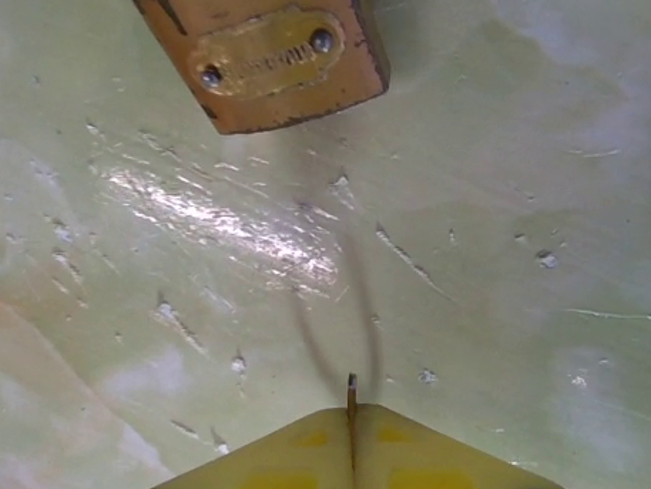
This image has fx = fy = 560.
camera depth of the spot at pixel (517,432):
10.5 centimetres
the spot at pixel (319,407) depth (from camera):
11.4 centimetres
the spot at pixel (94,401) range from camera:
13.0 centimetres
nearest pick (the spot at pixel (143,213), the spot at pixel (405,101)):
the spot at pixel (405,101)
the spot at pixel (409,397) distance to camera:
10.8 centimetres
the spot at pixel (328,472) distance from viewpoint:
7.1 centimetres
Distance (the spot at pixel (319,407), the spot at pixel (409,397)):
1.9 centimetres
